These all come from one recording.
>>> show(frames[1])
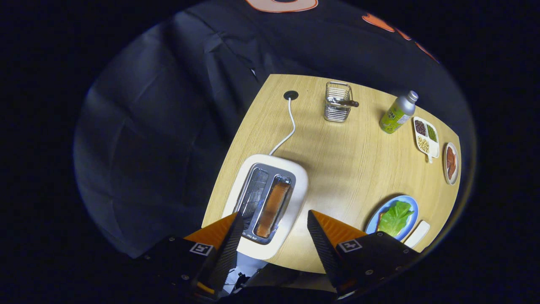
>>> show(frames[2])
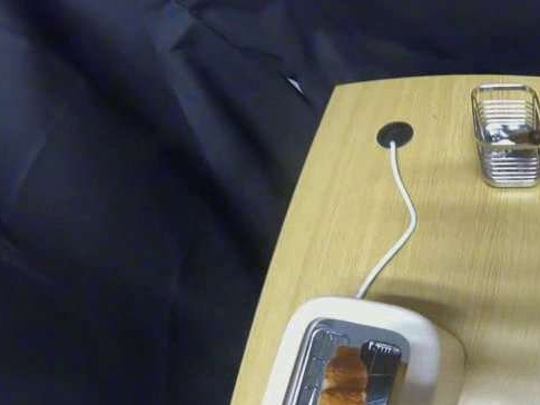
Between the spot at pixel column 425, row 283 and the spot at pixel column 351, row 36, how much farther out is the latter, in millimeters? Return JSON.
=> {"estimate_mm": 408}
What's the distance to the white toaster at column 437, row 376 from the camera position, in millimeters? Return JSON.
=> {"estimate_mm": 186}
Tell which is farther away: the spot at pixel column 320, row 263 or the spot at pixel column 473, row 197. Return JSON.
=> {"estimate": "spot at pixel column 320, row 263"}
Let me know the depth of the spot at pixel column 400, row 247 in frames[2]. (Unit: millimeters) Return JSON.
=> {"estimate_mm": 440}
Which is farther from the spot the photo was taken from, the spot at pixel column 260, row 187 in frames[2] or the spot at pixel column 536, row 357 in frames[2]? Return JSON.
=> {"estimate": "spot at pixel column 260, row 187 in frames[2]"}
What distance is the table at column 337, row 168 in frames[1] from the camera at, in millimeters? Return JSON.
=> {"estimate_mm": 369}
